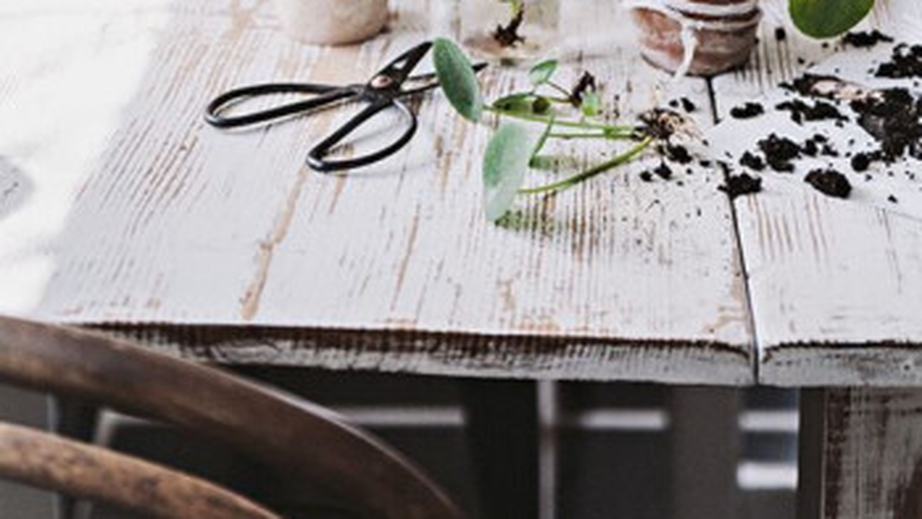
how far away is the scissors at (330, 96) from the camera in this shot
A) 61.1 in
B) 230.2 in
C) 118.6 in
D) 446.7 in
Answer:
A
